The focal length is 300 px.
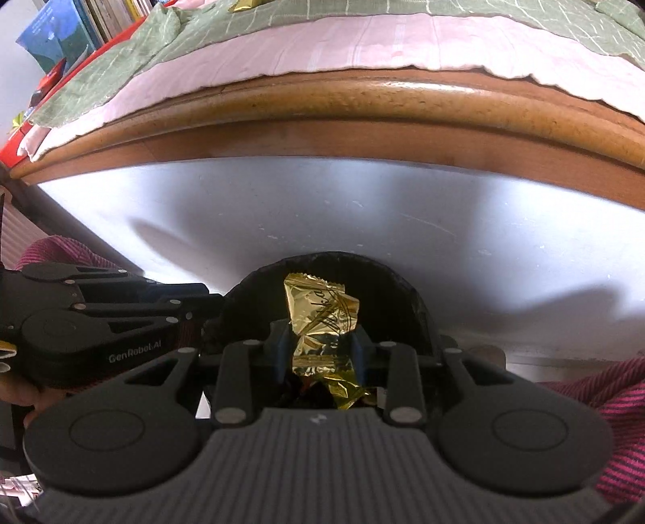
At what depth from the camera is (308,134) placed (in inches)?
7.12

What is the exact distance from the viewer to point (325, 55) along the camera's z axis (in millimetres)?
132

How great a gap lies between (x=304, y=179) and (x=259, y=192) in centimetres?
5.9

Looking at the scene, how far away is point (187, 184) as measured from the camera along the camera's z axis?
318 millimetres

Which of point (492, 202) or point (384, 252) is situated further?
point (384, 252)

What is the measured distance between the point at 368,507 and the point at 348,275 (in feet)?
1.118

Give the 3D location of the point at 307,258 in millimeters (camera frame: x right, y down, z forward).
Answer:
(-13, 2, 376)

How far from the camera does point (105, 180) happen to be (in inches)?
14.27

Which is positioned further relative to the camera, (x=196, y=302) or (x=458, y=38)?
(x=196, y=302)

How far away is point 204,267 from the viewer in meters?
0.568

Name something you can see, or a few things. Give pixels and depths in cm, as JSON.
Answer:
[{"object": "crumpled gold wrapper", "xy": [321, 319], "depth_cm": 13.2}, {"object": "black bin", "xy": [407, 290], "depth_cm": 32.0}]

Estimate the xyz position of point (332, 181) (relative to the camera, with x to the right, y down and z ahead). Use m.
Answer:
(0.012, -0.065, 0.253)

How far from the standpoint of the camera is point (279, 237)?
368mm

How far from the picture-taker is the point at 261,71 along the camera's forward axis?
0.141 meters

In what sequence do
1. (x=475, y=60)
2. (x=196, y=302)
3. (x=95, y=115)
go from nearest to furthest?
1. (x=475, y=60)
2. (x=196, y=302)
3. (x=95, y=115)

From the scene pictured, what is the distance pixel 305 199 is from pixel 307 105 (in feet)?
0.476

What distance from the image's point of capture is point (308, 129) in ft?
0.576

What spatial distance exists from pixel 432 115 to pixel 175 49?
0.873 feet
